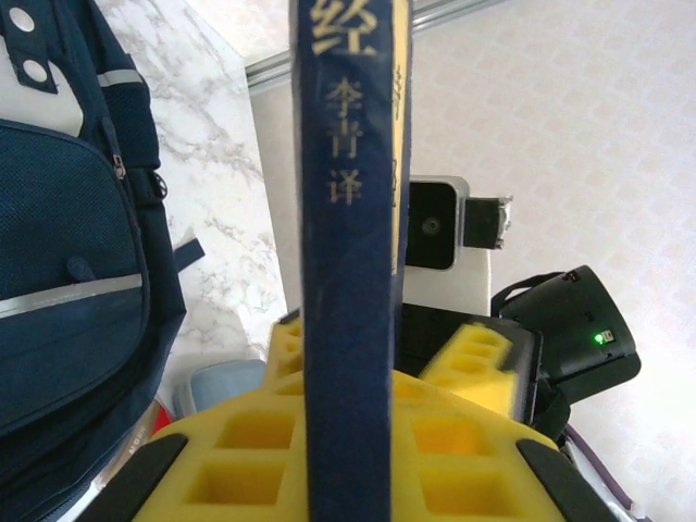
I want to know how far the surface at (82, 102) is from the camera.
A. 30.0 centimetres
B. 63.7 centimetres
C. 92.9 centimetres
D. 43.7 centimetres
A.
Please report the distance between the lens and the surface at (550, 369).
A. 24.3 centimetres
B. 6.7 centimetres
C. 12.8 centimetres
A.
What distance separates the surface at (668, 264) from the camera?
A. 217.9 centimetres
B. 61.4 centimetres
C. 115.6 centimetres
B.
